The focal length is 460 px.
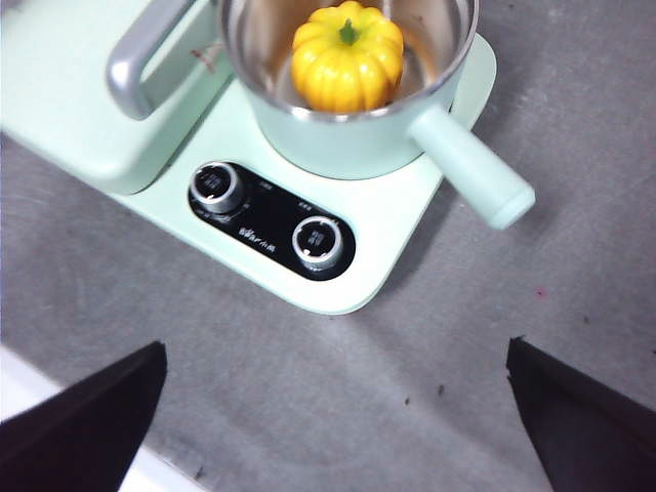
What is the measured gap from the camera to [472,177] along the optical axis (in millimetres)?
264

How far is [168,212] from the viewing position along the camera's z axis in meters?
0.340

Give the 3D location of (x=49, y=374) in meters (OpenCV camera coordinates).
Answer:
(-0.227, 0.103, 0.367)

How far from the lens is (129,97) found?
0.309 metres

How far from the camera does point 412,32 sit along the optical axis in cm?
32.1

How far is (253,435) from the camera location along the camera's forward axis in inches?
13.50

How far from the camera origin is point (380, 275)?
317 mm

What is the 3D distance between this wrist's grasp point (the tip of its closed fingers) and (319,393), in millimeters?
240

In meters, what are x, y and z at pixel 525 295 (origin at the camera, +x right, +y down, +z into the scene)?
(0.147, 0.040, 0.360)

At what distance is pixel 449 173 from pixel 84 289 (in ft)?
1.011

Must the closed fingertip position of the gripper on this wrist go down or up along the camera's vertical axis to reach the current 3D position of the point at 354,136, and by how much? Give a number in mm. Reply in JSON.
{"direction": "up", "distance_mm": 94}

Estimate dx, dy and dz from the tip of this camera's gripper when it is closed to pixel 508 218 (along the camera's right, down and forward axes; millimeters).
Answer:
(94, -44, 133)

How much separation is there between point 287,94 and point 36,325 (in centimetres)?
27.7

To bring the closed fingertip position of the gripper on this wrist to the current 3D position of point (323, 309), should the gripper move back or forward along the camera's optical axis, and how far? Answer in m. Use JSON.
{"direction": "forward", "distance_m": 0.190}

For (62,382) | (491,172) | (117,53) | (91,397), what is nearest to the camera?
(91,397)

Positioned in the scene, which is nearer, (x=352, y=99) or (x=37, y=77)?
(x=352, y=99)

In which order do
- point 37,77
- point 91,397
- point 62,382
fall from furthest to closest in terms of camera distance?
point 62,382 → point 37,77 → point 91,397

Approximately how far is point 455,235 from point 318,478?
0.694 ft

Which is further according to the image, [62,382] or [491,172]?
[62,382]

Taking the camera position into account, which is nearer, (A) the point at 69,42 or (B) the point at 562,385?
(B) the point at 562,385

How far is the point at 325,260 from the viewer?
0.997 ft

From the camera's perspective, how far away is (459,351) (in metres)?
0.351

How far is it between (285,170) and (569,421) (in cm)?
27.9

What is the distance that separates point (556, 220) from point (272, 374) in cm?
25.7

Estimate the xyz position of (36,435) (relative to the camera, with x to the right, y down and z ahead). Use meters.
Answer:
(-0.051, 0.032, 0.078)

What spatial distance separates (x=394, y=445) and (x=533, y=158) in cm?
25.8

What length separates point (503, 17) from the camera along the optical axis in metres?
0.433
